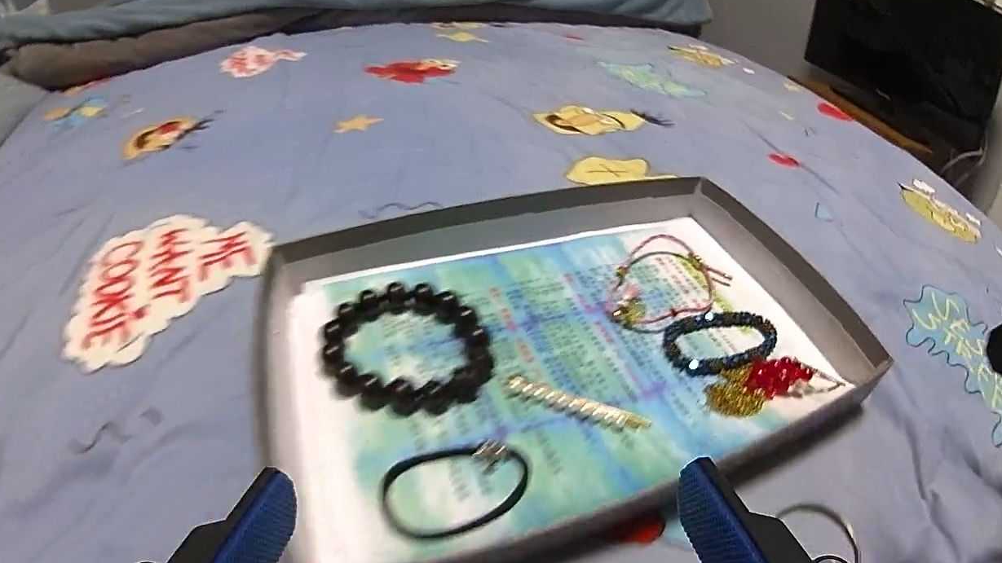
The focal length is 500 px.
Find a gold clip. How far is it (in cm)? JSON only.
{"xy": [575, 402], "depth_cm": 22.5}
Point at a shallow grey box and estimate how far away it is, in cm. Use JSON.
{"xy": [289, 287], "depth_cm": 26.8}
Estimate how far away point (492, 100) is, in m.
0.523
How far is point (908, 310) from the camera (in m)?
0.279
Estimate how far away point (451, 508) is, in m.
0.187
